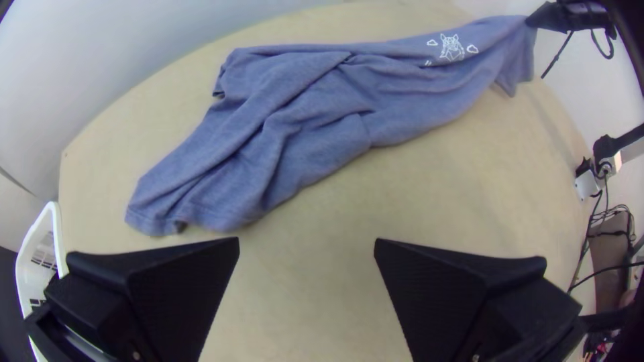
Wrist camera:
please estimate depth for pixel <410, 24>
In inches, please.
Roughly 15.2 inches.
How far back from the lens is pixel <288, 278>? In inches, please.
Approximately 8.1 inches.
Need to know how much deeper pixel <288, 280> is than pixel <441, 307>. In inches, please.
5.9 inches more distance.
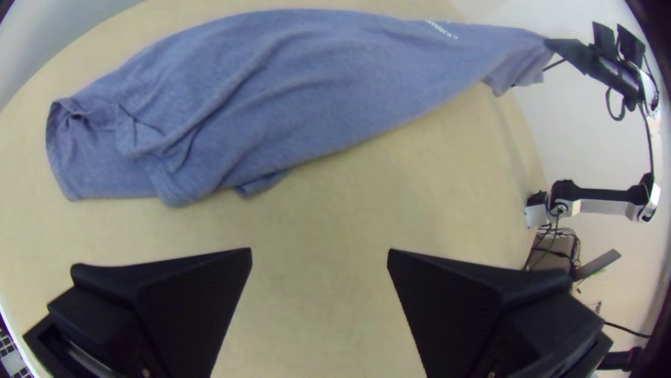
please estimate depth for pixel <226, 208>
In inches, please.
Roughly 8.0 inches.
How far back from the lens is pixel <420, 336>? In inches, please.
Approximately 2.9 inches.
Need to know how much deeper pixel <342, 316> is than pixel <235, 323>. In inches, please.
1.4 inches more distance.
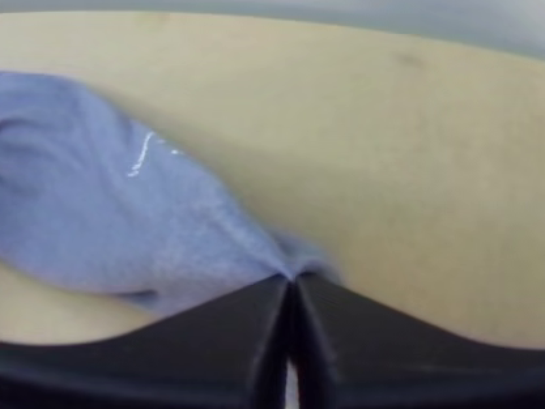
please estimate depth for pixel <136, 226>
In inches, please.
Roughly 13.3 inches.
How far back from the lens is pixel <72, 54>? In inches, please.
Approximately 19.4 inches.
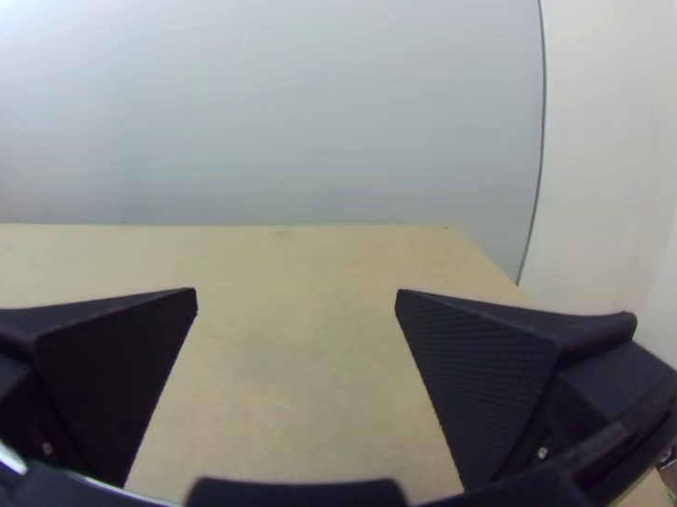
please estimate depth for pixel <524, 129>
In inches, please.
Roughly 24.9 inches.
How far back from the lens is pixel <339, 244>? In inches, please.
Approximately 19.5 inches.
